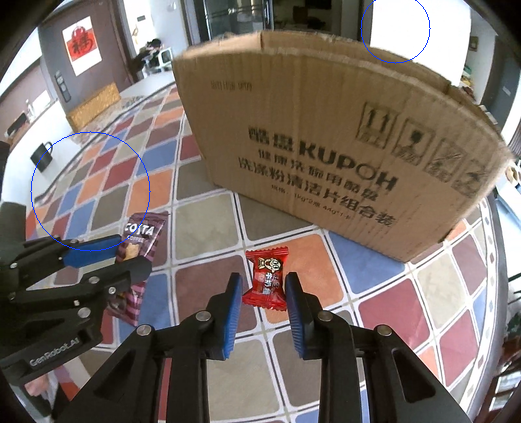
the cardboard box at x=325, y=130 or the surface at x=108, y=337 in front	cardboard box at x=325, y=130
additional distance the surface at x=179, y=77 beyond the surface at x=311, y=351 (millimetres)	45
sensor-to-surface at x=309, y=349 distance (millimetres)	64
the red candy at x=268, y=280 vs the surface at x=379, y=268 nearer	red candy at x=268, y=280
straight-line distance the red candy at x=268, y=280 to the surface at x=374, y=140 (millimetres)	97
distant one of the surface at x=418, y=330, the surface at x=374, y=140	surface at x=418, y=330
